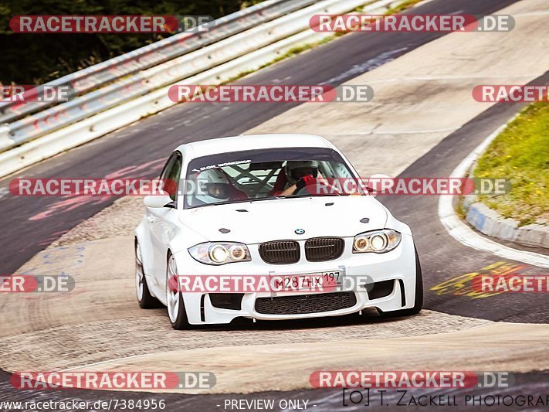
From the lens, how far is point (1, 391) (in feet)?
42.4

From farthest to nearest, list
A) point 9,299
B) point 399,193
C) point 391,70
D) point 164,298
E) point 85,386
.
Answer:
point 391,70, point 399,193, point 9,299, point 164,298, point 85,386

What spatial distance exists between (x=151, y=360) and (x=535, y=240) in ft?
25.8

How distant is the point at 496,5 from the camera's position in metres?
47.5

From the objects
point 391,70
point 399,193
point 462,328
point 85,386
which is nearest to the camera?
point 85,386

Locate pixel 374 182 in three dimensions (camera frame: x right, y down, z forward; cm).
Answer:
(141, -33, 2819)

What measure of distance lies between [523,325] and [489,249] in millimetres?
6750

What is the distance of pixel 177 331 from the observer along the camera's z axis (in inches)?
628

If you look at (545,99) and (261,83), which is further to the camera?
(261,83)

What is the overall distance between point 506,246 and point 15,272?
675 centimetres

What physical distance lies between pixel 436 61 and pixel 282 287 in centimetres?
2587

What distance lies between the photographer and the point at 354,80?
39163 millimetres

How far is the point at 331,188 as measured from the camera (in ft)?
59.4

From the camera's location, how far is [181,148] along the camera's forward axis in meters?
19.8

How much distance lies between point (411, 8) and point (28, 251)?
23.2 m

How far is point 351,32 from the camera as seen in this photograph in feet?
152

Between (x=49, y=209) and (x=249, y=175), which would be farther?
(x=49, y=209)

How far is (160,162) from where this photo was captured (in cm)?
3327

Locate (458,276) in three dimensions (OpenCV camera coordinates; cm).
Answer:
(176, 67, 1910)

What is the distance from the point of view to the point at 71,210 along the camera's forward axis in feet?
98.5

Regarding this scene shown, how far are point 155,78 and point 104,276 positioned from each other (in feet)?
57.5

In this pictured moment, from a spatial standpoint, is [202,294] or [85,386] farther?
[202,294]

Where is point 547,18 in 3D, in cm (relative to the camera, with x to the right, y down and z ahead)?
(600, -412, 4387)
